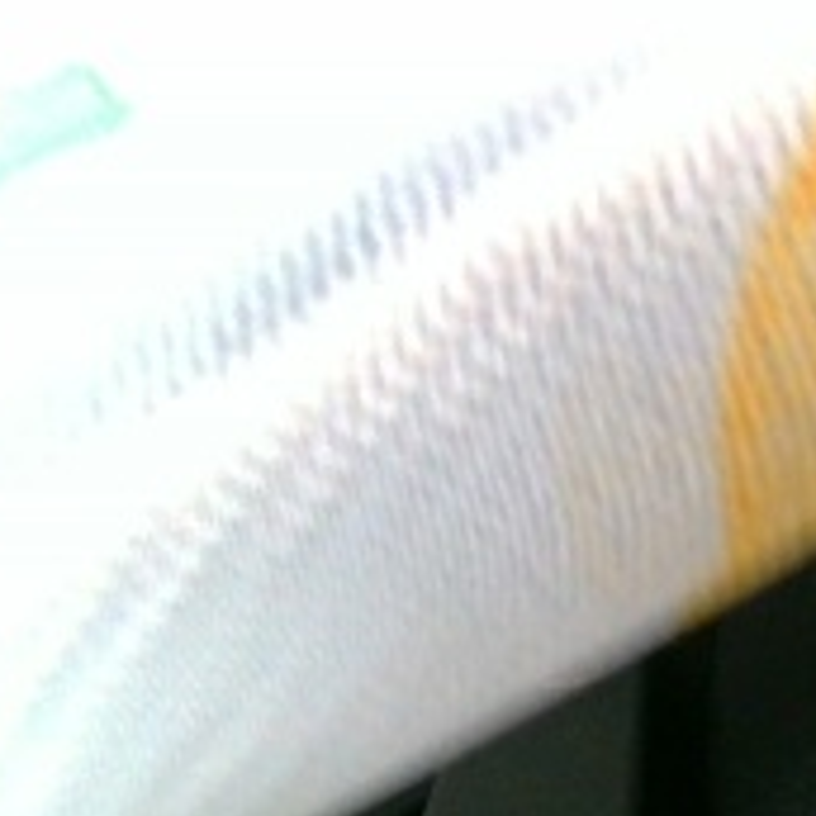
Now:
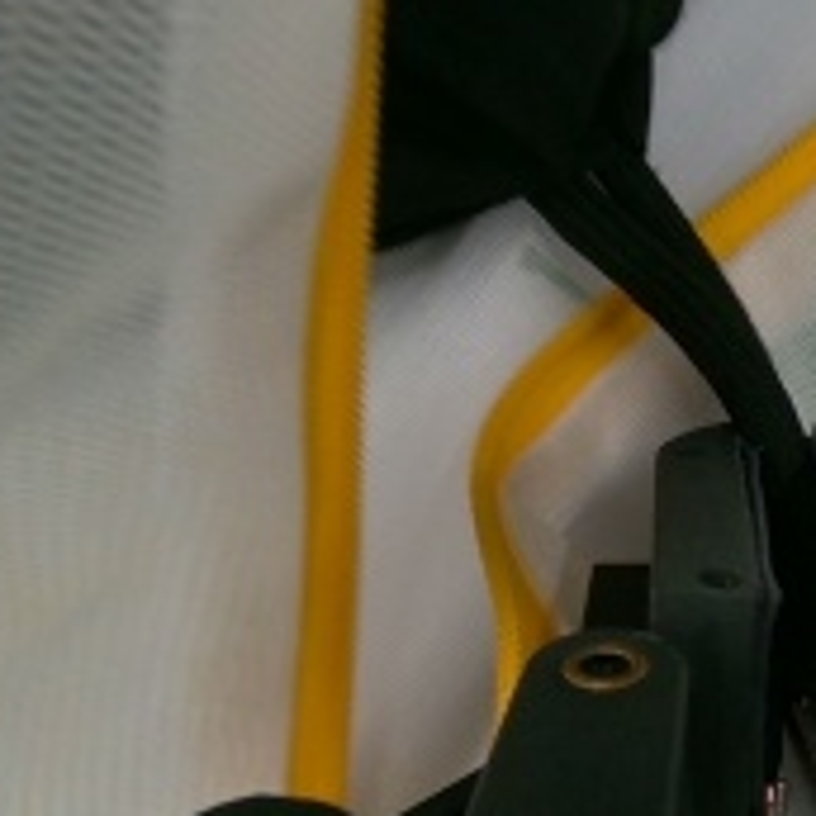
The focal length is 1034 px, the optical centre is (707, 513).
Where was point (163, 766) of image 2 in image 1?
out of view
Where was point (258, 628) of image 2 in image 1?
out of view
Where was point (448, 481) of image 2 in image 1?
out of view
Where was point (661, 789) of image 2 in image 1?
on the gripper
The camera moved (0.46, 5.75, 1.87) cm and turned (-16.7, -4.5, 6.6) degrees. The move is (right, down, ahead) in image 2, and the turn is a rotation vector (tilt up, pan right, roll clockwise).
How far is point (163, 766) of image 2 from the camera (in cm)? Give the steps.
In image 1: out of view, so can't triangulate
Estimated depth ≈ 10.5 cm
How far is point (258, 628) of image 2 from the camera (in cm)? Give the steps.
In image 1: out of view, so can't triangulate
Estimated depth ≈ 10.5 cm
